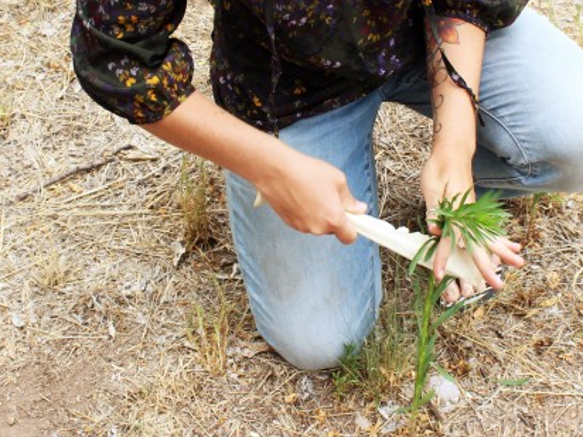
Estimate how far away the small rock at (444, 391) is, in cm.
211.5
